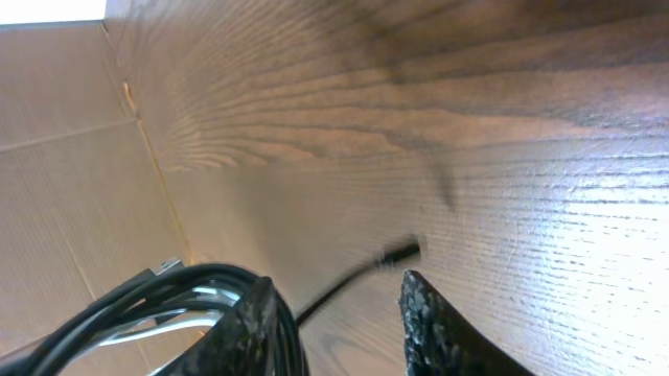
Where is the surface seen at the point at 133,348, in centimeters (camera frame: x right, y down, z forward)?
(-47.3, 38.7, 80.2)

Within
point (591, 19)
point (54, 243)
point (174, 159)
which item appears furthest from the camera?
point (54, 243)

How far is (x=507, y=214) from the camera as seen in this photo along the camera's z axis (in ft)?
0.516

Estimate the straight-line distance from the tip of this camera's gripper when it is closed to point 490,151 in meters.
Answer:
0.106

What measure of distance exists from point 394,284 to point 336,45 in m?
0.166

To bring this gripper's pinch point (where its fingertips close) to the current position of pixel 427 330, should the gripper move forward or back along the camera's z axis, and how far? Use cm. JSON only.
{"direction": "back", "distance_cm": 2.7}

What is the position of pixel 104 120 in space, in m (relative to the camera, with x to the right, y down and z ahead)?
(-0.505, -0.146, 0.748)

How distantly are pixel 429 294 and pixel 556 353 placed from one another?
0.436 ft

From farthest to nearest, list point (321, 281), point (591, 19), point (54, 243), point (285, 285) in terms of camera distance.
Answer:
point (54, 243), point (285, 285), point (321, 281), point (591, 19)

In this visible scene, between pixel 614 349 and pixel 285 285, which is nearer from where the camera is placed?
pixel 614 349

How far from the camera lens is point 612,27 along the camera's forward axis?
0.352ft

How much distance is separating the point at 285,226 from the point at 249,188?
0.075 m

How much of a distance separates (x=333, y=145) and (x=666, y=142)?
0.562 feet

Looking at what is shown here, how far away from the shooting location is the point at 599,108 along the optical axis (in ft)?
0.383

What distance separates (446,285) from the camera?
0.667ft

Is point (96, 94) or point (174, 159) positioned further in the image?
point (96, 94)

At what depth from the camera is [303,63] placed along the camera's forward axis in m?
0.236

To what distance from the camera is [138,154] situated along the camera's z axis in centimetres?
78.8

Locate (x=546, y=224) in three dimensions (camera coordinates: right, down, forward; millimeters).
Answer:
(92, 16, 145)

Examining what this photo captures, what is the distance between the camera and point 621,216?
0.403 ft

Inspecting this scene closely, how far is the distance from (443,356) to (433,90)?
0.437ft

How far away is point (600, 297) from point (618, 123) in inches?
2.83

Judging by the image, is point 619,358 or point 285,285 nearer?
point 619,358

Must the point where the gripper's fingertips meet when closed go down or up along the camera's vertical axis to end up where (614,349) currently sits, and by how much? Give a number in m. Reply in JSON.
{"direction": "down", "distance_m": 0.033}

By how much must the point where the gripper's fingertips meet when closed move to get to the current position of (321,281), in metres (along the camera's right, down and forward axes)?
(-0.010, 0.059, 0.240)

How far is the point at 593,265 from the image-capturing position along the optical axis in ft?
0.445

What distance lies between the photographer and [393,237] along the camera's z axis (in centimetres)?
22.6
